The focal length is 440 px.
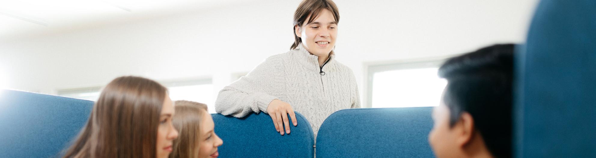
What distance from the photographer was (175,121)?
4.75ft

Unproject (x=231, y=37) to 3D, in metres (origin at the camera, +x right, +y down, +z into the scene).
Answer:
(-0.78, -0.50, 5.19)

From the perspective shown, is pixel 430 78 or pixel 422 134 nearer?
pixel 422 134

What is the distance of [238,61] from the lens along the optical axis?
16.6ft

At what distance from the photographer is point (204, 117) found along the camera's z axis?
4.74 ft

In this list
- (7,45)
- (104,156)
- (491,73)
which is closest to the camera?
(491,73)

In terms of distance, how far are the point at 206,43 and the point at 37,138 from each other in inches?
168

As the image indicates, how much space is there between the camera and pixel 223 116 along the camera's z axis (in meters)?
1.44

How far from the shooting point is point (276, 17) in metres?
4.89

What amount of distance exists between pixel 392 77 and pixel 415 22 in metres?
0.58

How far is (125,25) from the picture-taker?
6082mm

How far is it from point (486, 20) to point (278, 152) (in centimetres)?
302

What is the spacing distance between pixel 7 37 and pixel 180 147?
7133 millimetres

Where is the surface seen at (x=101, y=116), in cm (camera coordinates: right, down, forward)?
(-48, 9, 106)

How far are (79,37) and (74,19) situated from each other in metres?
0.65

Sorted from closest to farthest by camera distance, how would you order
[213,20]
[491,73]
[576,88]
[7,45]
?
[576,88] → [491,73] → [213,20] → [7,45]

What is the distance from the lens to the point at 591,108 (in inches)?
16.1

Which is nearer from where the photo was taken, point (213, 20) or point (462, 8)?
point (462, 8)

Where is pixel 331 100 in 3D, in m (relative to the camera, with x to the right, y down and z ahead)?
(0.11, 0.07, 1.49)

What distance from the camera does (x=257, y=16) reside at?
5043 mm

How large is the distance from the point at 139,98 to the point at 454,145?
2.55 feet

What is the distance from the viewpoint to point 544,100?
40 centimetres
